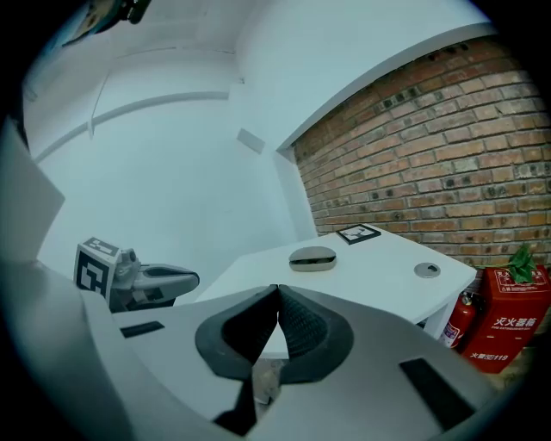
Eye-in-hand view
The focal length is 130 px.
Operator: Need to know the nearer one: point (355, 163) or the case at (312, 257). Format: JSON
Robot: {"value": "case at (312, 257)"}
